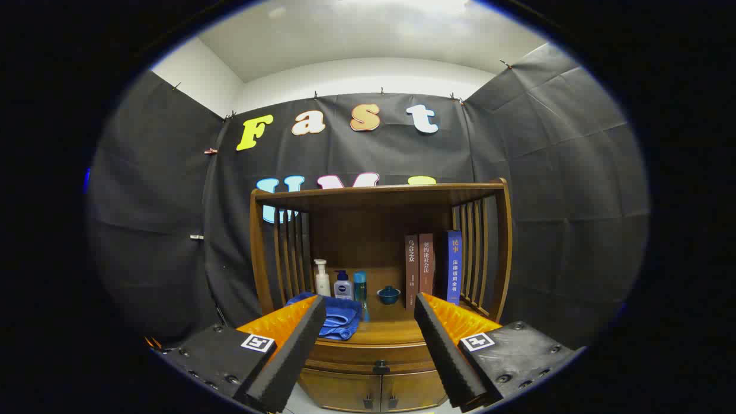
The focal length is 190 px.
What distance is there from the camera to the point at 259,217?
15.13 inches

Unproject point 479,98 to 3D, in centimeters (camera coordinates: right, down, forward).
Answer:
(90.1, -104.3, 115.3)

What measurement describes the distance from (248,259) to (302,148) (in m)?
0.934

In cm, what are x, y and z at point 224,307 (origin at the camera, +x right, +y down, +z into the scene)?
(-103.1, 79.7, 89.7)

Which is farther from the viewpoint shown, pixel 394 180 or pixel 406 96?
pixel 406 96

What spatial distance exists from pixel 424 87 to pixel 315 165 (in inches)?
53.72

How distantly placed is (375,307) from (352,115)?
1451mm

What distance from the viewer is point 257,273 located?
343mm

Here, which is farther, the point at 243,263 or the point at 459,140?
the point at 459,140

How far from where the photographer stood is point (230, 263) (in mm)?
1000

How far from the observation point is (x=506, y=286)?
0.979 ft

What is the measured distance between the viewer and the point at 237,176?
1131mm

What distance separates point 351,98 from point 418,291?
1646mm

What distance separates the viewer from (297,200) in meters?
0.436

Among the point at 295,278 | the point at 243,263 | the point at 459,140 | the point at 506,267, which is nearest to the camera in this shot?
the point at 506,267

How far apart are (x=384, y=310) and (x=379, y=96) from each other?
67.17 inches

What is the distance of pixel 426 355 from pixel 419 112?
66.28 inches

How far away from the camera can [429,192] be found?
0.398 metres

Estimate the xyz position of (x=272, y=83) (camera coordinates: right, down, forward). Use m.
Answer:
(-1.048, -1.583, 1.514)

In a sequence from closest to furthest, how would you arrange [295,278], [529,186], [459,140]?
1. [295,278]
2. [529,186]
3. [459,140]

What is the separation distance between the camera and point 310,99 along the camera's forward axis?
137.3cm

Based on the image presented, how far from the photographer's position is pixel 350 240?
0.703 meters
